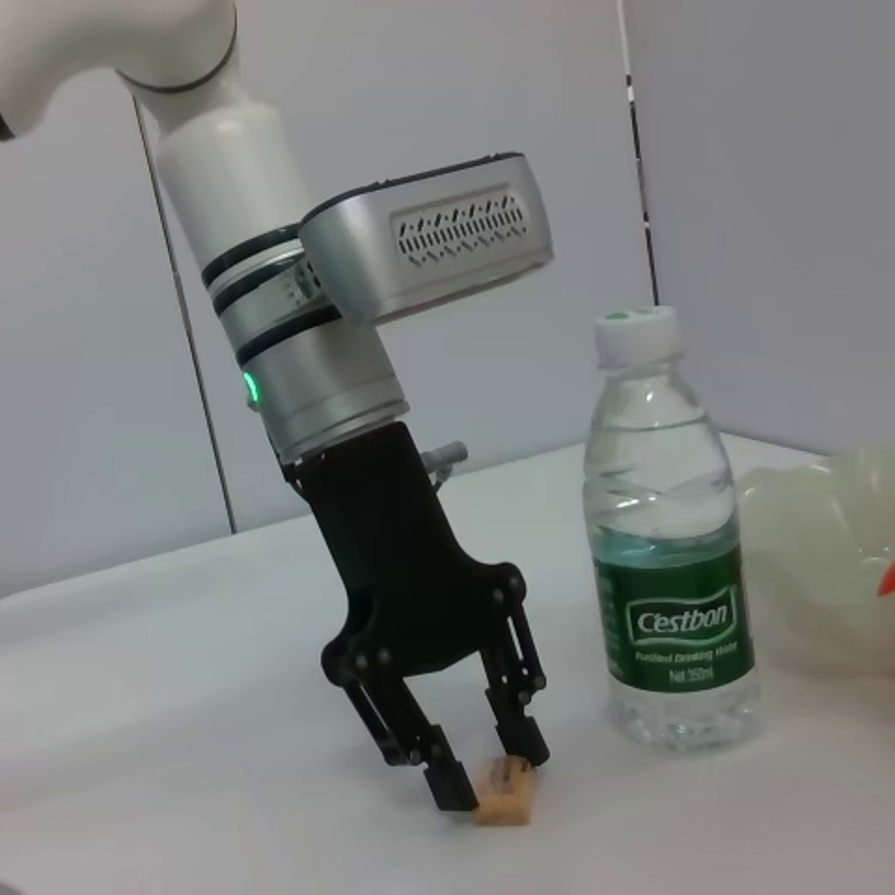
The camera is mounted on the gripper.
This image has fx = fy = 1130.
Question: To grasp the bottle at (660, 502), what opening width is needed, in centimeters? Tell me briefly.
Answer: Side to side, the width of the bottle at (660, 502) is about 6 centimeters.

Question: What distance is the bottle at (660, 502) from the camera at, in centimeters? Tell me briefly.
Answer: The bottle at (660, 502) has a depth from the camera of 44 centimeters.

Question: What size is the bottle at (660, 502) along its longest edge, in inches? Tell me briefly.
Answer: End to end, the bottle at (660, 502) spans about 7 inches.

